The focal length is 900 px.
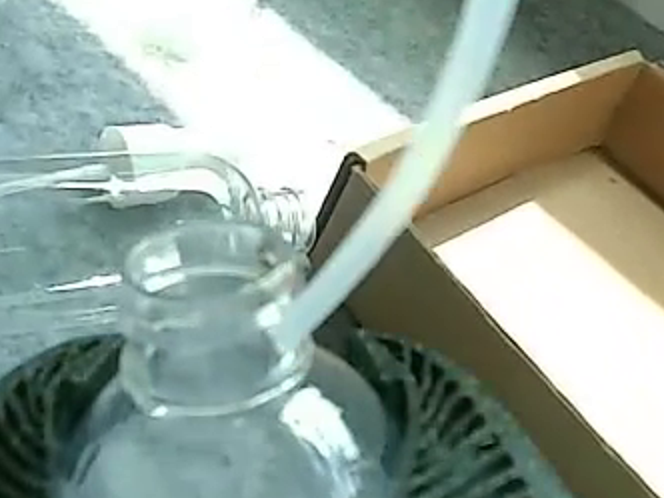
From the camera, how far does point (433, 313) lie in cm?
21.9

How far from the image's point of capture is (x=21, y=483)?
0.092 metres

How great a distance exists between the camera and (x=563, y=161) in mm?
333

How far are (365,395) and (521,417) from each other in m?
0.110

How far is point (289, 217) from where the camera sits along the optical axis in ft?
0.894

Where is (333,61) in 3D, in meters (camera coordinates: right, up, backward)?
(0.001, 0.071, -0.335)

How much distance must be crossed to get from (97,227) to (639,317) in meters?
0.169

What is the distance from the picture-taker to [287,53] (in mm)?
329

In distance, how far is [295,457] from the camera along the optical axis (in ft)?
0.318

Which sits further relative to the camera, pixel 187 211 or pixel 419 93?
pixel 419 93

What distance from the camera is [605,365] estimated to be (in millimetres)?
273

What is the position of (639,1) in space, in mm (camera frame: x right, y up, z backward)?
(150, 122, -445)

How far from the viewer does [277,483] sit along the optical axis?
0.097 meters

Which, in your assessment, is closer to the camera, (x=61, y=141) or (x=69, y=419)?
(x=69, y=419)

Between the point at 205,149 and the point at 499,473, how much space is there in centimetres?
18.2

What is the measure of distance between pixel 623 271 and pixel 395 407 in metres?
0.218

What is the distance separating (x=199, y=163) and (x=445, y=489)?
0.578 ft

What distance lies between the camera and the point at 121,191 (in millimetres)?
255

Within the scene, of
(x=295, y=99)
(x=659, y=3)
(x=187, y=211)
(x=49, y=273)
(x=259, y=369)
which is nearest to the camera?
(x=259, y=369)

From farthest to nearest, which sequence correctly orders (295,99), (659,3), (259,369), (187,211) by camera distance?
(659,3)
(295,99)
(187,211)
(259,369)

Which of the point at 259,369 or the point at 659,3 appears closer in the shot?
the point at 259,369

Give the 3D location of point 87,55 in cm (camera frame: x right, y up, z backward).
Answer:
(-8.2, 6.5, -29.2)

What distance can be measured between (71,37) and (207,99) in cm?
5.1
